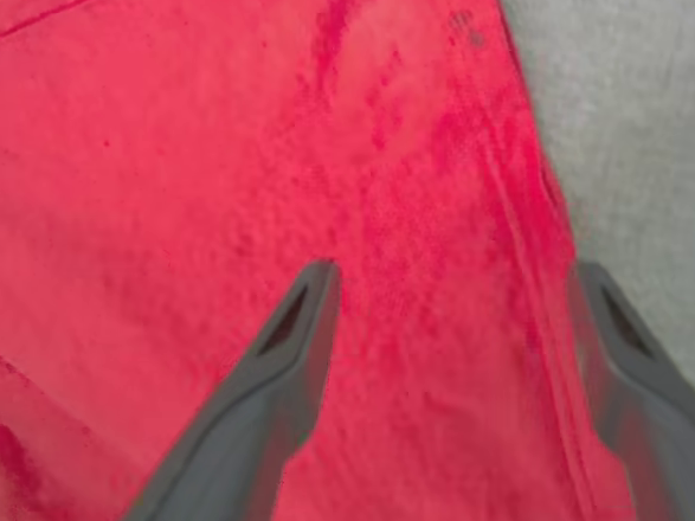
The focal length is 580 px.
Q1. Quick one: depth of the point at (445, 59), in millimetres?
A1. 172mm

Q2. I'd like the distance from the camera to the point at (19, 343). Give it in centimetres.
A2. 21.5cm

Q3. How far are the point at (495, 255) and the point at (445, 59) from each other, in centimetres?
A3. 6.2cm

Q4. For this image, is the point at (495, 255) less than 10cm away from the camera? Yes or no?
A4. no

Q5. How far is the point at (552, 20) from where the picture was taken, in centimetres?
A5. 15.9cm

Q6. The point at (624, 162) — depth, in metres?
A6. 0.156m

